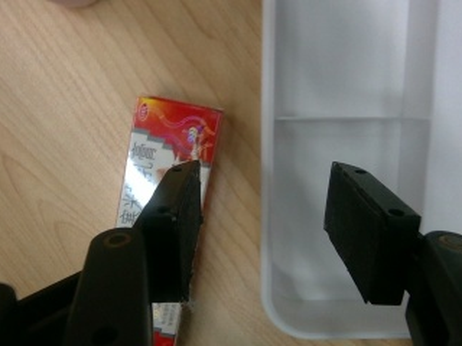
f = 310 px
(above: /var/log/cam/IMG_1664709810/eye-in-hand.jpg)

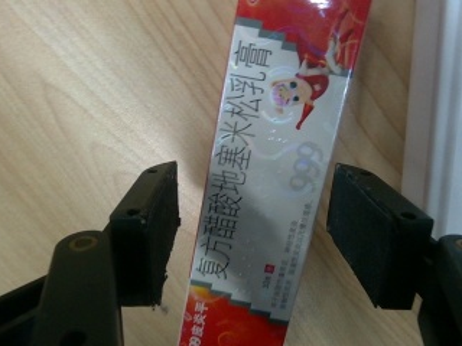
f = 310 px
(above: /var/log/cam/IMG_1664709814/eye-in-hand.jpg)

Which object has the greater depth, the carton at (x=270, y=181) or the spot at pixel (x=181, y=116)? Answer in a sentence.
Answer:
Of the carton at (x=270, y=181) and the spot at pixel (x=181, y=116), the more remote from the camera is the spot at pixel (x=181, y=116).
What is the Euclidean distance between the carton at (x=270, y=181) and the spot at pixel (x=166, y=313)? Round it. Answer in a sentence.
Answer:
The 3D distance between the carton at (x=270, y=181) and the spot at pixel (x=166, y=313) comes to 3in.
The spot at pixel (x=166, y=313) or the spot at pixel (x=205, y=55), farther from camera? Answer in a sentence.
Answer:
Of the spot at pixel (x=166, y=313) and the spot at pixel (x=205, y=55), the one farther from the camera is the spot at pixel (x=166, y=313).
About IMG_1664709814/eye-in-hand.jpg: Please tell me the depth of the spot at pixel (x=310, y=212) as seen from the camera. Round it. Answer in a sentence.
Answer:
The spot at pixel (x=310, y=212) has a depth from the camera of 4in.
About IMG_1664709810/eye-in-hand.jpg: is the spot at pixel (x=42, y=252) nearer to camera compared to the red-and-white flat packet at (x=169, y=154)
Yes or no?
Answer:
No.
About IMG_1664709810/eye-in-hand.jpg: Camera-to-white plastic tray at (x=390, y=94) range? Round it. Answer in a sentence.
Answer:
The range from the camera to the white plastic tray at (x=390, y=94) is 7in.
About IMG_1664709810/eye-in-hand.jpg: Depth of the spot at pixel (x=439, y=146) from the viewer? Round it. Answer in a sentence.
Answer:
The z-distance from the camera to the spot at pixel (x=439, y=146) is 7in.
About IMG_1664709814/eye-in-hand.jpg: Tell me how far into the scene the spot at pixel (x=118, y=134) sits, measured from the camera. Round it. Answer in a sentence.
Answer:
The spot at pixel (x=118, y=134) is at a depth of 5in.
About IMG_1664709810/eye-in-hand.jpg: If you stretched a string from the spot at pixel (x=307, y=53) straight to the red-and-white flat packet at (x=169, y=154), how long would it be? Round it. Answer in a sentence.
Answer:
distance from the spot at pixel (x=307, y=53) to the red-and-white flat packet at (x=169, y=154) is roughly 4in
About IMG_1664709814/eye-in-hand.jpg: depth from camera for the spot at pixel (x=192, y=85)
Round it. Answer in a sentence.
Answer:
The spot at pixel (x=192, y=85) sits 5in from the camera.
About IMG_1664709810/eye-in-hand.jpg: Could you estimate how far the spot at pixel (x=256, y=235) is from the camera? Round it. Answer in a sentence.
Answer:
The picture puts the spot at pixel (x=256, y=235) at a depth of 7in.
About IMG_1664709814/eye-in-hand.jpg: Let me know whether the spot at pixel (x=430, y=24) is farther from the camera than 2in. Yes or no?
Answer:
Yes.
